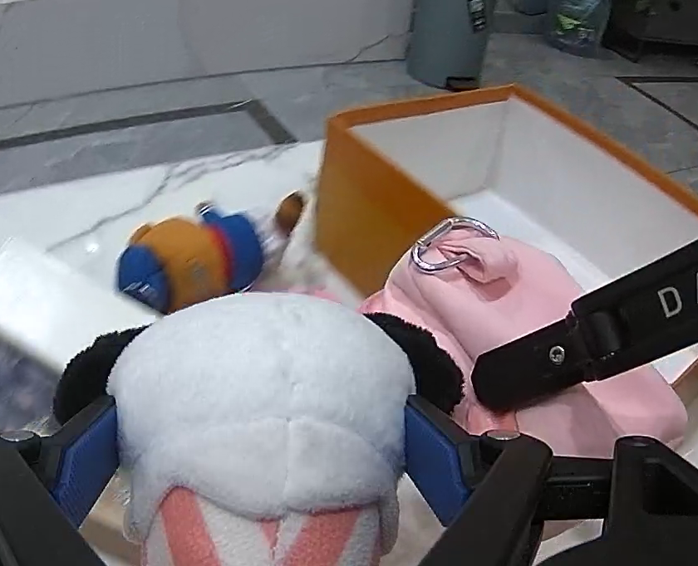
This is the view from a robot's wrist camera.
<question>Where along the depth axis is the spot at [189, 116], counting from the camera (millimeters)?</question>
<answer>1488 mm.</answer>
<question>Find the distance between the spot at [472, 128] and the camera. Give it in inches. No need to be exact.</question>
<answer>21 in.</answer>
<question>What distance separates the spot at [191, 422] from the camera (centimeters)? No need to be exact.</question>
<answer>12 cm.</answer>
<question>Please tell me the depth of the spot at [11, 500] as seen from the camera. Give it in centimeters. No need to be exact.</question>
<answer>7 cm.</answer>
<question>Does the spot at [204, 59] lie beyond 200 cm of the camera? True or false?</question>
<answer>False.</answer>
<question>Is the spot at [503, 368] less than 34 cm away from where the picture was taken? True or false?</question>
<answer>True.</answer>
